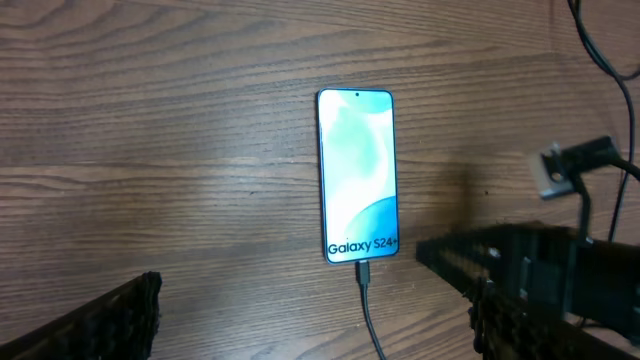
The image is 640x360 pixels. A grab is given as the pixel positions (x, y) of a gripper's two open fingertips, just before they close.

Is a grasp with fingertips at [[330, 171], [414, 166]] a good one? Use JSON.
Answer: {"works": false, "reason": "finger_hits_object"}

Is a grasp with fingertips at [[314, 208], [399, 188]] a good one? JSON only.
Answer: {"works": true}

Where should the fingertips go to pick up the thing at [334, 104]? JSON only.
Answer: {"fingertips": [[312, 193], [400, 187]]}

